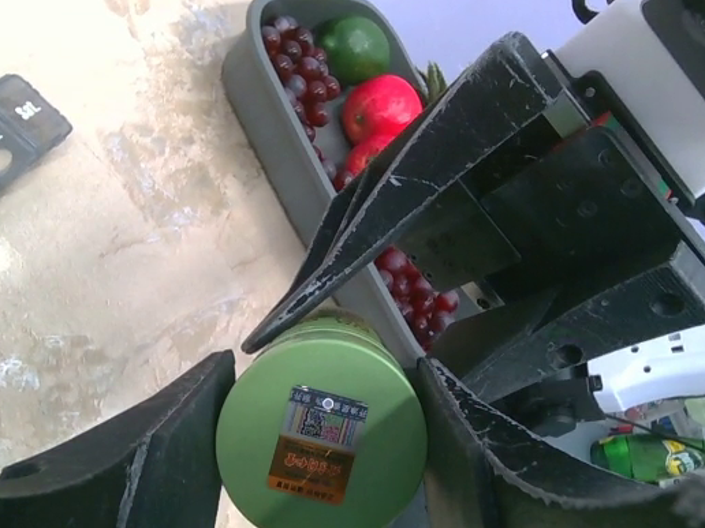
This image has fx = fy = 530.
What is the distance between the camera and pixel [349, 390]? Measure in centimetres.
Its depth is about 12.0 cm.
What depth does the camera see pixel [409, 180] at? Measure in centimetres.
15.6 cm, roughly.
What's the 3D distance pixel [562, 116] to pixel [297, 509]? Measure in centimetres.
~12.7 cm
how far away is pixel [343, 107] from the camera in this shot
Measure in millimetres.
I'd estimate 537 mm.
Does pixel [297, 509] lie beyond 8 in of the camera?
nope
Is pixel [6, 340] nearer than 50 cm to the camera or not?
yep
